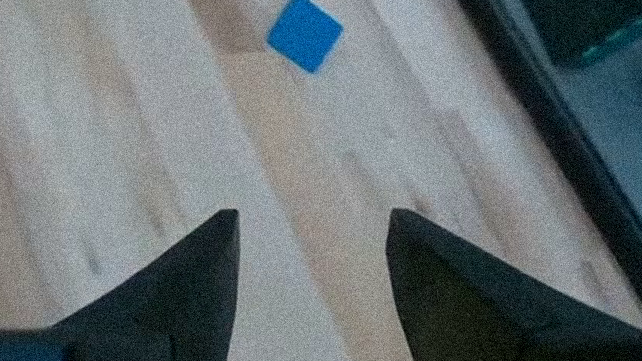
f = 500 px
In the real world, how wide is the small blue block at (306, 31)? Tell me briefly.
Approximately 0.034 meters.
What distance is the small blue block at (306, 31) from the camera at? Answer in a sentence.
It's roughly 0.259 meters from the lens.
